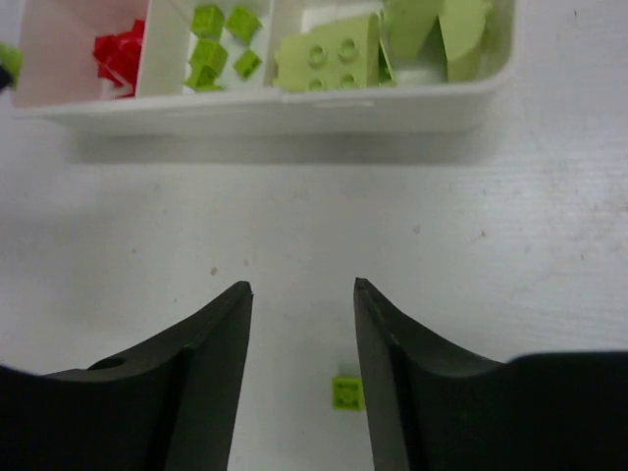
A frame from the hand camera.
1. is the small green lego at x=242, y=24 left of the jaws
Yep
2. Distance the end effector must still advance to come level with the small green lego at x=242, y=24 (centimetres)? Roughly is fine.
18 centimetres
